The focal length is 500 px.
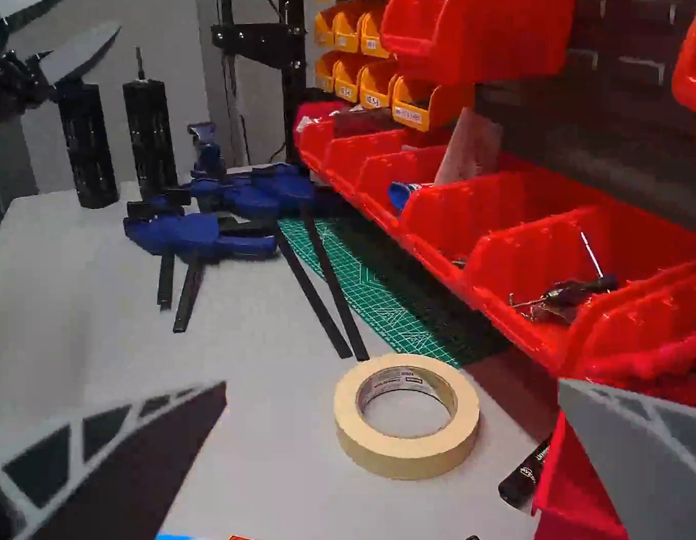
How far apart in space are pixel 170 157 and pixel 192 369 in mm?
478

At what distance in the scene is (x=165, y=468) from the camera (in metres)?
0.090

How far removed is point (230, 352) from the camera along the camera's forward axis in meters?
0.495

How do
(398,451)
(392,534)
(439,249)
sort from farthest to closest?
(439,249), (398,451), (392,534)

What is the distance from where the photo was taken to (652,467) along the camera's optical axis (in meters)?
0.075

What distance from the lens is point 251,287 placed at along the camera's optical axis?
1.977 ft

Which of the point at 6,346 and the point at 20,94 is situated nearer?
the point at 20,94

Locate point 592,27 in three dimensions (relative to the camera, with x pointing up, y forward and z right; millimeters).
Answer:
(223, 416, 223)

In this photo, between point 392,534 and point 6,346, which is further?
point 6,346

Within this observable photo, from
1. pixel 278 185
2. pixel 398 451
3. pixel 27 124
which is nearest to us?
pixel 398 451

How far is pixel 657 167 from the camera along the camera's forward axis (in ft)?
1.285

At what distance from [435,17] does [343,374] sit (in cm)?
35.3

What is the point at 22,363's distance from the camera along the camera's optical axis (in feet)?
1.573

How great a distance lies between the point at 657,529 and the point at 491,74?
1.384 feet

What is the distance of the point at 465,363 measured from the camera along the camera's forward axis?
18.42 inches

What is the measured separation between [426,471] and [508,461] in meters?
0.067

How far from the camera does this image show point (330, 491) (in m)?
0.351

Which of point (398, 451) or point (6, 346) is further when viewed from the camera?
point (6, 346)

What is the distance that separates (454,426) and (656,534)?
0.993 ft

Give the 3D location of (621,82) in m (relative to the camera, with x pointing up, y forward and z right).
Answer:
(0.165, 0.401, 0.240)

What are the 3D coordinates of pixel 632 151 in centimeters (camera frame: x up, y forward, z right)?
(10.6, 41.1, 25.3)

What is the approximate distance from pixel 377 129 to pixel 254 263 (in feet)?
0.779

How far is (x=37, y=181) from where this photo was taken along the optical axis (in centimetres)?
226.9
